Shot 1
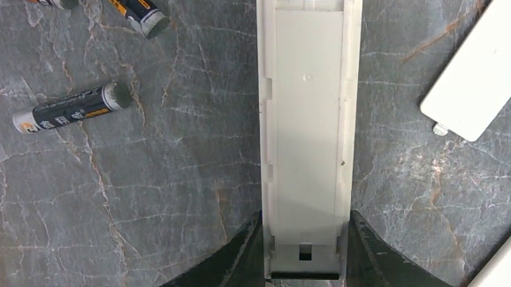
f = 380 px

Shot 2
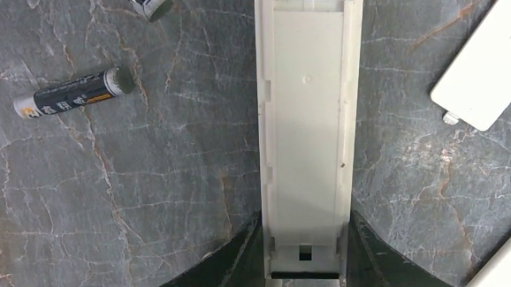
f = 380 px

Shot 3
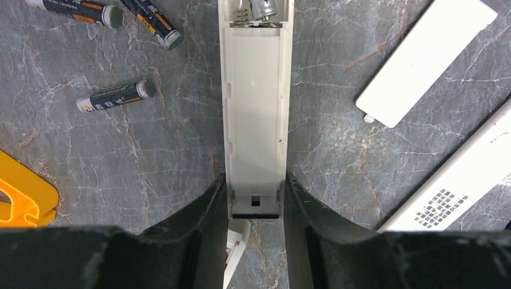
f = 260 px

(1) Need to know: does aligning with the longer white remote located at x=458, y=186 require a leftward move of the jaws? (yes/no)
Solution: no
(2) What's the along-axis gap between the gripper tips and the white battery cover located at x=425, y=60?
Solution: 0.022 metres
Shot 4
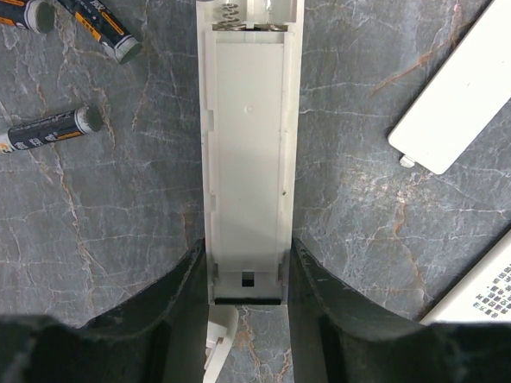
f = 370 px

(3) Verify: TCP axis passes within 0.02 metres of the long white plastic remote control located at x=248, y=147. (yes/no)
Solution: no
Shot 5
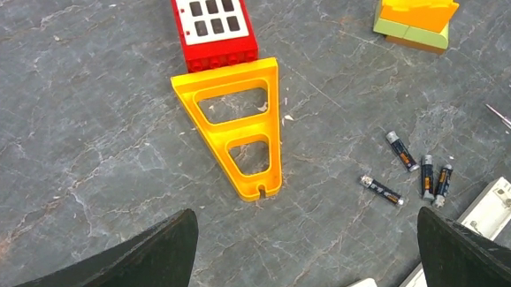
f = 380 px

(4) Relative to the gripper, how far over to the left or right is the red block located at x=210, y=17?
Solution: 0.085 metres to the left
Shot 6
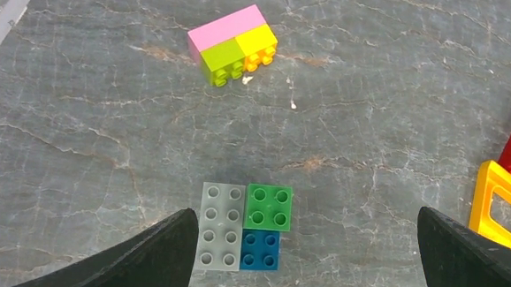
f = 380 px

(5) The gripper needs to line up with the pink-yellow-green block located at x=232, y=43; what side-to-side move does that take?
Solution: 0.061 metres to the left
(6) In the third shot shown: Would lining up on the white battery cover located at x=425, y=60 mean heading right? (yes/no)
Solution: yes
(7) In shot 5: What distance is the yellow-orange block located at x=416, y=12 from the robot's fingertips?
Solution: 0.288 metres
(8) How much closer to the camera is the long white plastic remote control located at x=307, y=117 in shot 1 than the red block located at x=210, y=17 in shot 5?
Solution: 0.226 metres
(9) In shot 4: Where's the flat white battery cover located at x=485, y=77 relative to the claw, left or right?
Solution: right
